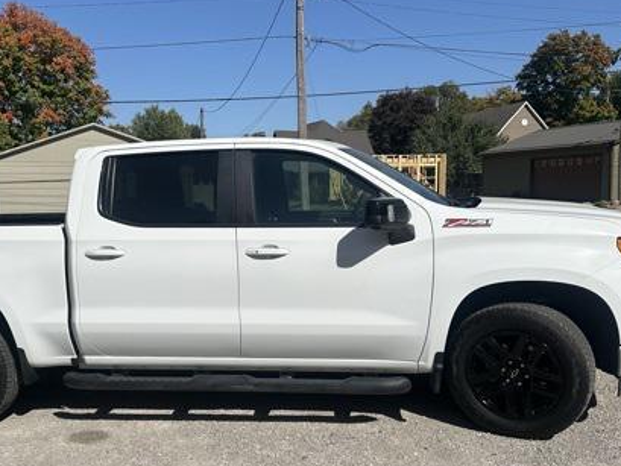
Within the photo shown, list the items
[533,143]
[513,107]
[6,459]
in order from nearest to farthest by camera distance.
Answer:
[6,459], [533,143], [513,107]

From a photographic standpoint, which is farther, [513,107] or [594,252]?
[513,107]

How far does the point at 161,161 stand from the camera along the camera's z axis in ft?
15.5

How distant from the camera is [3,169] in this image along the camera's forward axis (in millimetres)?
25960

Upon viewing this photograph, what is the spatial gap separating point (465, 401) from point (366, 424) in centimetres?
66

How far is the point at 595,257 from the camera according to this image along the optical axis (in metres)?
4.35

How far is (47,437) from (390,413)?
7.56ft

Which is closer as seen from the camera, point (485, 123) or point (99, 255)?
point (99, 255)

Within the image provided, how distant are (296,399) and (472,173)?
43643 mm

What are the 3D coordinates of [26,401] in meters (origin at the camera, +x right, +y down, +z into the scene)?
(-2.16, 1.28, 5.31)

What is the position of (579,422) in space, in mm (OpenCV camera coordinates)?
(1755, 1248, 4838)

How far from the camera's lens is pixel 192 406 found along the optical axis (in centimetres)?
510

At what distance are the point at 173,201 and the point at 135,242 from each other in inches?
14.4

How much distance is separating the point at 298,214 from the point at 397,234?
0.64 m

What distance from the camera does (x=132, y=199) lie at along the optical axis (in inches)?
183

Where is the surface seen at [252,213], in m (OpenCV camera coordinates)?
(-0.37, -0.12, 4.56)

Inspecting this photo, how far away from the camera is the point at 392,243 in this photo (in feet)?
14.6

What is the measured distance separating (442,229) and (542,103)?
75.9m

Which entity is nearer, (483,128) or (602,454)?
(602,454)

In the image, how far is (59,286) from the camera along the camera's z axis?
4553 mm

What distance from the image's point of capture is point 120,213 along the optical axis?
461 centimetres

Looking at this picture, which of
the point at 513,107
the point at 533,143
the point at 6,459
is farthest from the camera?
the point at 513,107

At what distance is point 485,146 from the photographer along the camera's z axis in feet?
156
